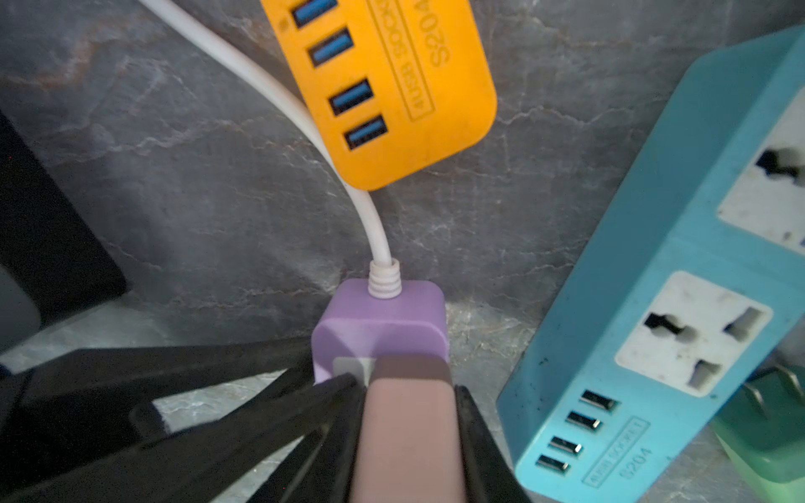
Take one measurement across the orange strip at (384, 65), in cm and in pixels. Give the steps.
True span ≈ 4.8 cm
Edges: (304, 101), (476, 25)
Apparent span = √((476 − 304)² + (101 − 25)²) = 188 px
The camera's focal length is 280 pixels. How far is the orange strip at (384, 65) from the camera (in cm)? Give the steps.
Distance = focal length × true span ÷ apparent span = 280 × 4.8 ÷ 188 = 7.1 cm
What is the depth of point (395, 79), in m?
0.076
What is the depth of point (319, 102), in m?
0.079
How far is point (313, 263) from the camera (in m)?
0.126
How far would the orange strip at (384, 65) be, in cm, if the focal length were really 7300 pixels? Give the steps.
Distance = focal length × true span ÷ apparent span = 7300 × 4.8 ÷ 188 = 186.4 cm
